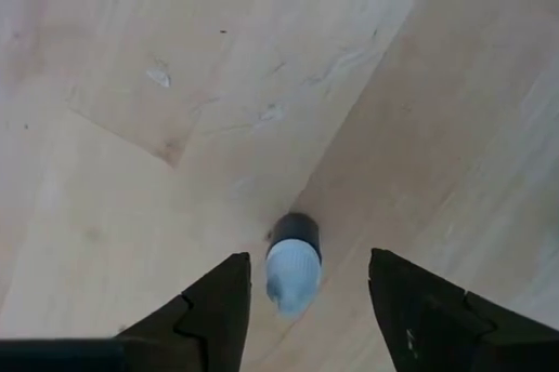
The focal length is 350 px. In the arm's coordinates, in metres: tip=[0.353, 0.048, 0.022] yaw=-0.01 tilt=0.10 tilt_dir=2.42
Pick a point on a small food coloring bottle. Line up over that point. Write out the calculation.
Small food coloring bottle: pixel (293, 265)
Spot straight below the gripper: (307, 259)
Offset right in the image ≈ -0.004 m
Offset up in the image ≈ 0.002 m
Image right, in the arm's axes = (cos(yaw), sin(yaw)) = (cos(-0.01), sin(-0.01)) = (1.000, -0.010)
Image up, in the arm's axes = (-sin(yaw), cos(yaw)) = (0.010, 1.000)
Move = offset right × image right + offset up × image up = -0.004 × (1.000, -0.010) + 0.002 × (0.010, 1.000) = (-0.004, 0.002) m
New position = tip + move = (0.353, 0.048) + (-0.004, 0.002) = (0.349, 0.050) m
Distance to move = √((-0.004)² + 0.002²) = 0.004 m
Lined up already (within 0.02 m)? 0.004 < 0.02, so yes
